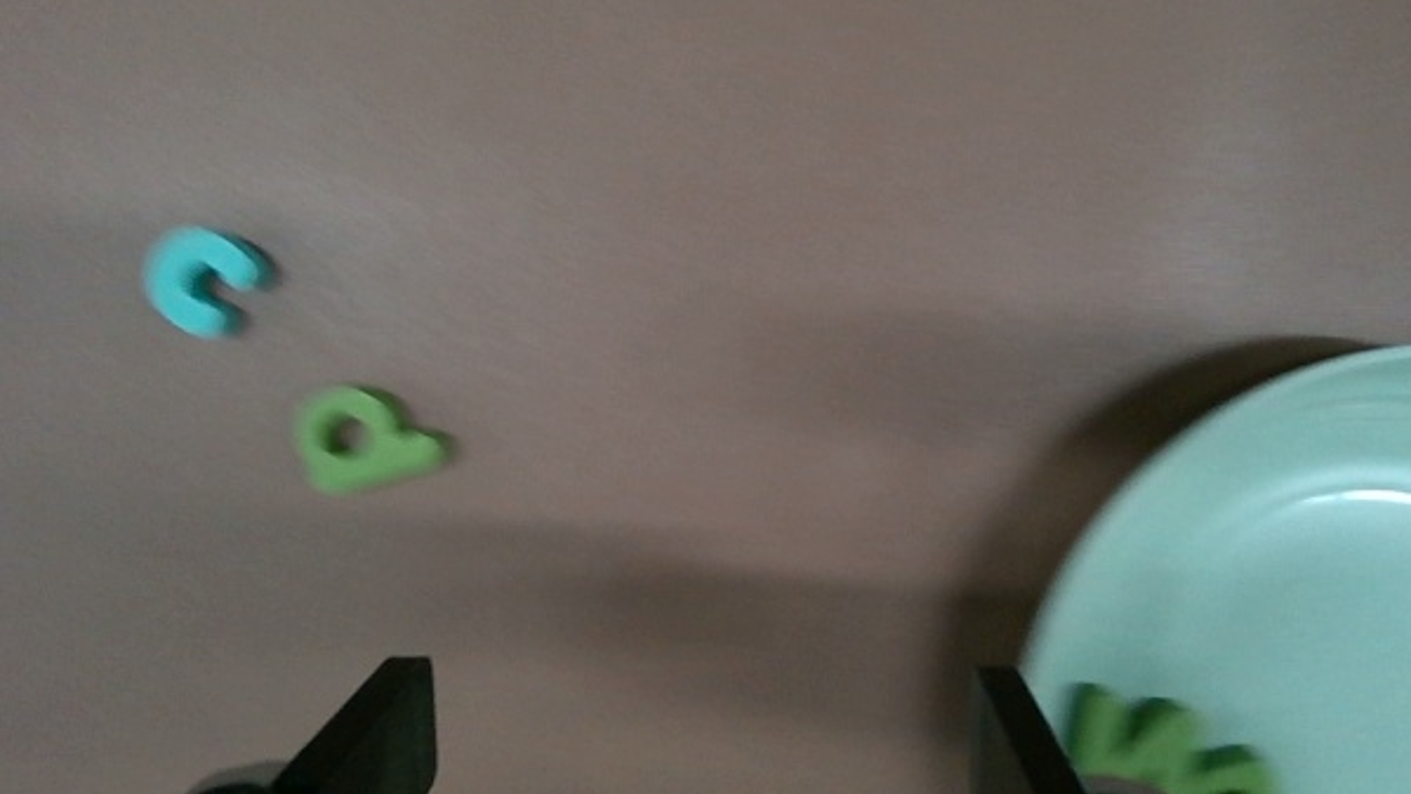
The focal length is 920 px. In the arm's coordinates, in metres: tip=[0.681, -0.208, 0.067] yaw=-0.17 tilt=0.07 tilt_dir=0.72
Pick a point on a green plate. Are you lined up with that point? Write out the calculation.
Green plate: pixel (1296, 576)
Spot straight below the gripper: (709, 597)
Gap right in the picture: about 0.152 m
Gap up in the picture: about 0.003 m
Picture right, in the arm's axes = (cos(yaw), sin(yaw)) = (cos(-0.17), sin(-0.17)) = (0.986, -0.169)
Picture up, in the arm's axes = (-sin(yaw), cos(yaw)) = (0.169, 0.986)
Move = gap right * picture right + gap up * picture up = 0.152 * (0.986, -0.169) + 0.003 * (0.169, 0.986) = (0.150, -0.023) m
Target = tip + move = (0.681, -0.208) + (0.150, -0.023) = (0.831, -0.231) m
Distance to move = sqrt(0.150^2 + (-0.023)^2) = 0.152 m
Lined up (within 0.02 m)? 0.152 >= 0.02, so no
